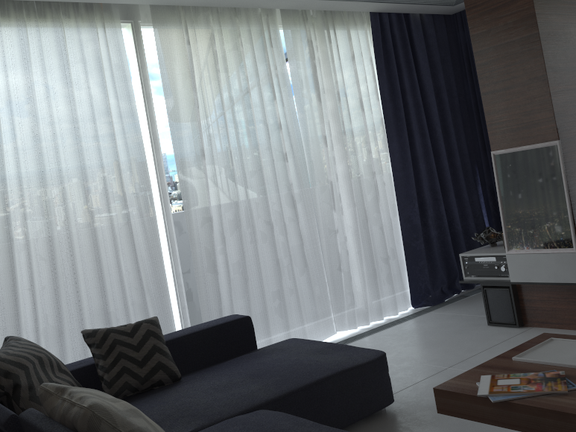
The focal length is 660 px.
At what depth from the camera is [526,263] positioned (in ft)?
14.4

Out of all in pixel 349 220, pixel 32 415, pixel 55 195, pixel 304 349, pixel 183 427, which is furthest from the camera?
pixel 349 220

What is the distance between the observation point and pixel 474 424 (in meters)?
3.10

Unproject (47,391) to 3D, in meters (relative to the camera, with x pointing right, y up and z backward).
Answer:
(-0.80, -0.58, -2.22)

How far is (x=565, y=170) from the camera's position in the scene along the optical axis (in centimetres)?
411

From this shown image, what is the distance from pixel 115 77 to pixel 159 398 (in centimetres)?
211

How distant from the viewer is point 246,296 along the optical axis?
4614 millimetres

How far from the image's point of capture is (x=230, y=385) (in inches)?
125

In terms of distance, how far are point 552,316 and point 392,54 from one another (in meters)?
2.55

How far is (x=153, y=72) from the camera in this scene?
4.55m

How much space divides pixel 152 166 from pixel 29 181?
84cm

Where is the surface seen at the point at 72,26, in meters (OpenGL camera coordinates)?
(-1.36, 1.20, -4.06)

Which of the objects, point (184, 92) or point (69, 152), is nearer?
point (69, 152)

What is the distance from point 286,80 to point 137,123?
128 centimetres

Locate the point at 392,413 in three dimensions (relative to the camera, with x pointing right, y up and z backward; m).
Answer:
(0.52, -0.99, -3.41)

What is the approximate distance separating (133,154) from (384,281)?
2.37 m

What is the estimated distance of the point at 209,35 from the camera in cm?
455

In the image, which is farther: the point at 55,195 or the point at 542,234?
the point at 542,234

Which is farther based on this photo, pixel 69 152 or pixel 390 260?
pixel 390 260

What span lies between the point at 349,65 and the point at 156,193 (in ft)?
6.59

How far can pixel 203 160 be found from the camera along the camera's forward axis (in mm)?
4432

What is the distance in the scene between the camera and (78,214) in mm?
4030

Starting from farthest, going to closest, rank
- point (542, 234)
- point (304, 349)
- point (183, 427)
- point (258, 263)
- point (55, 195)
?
point (258, 263) > point (542, 234) > point (55, 195) > point (304, 349) > point (183, 427)
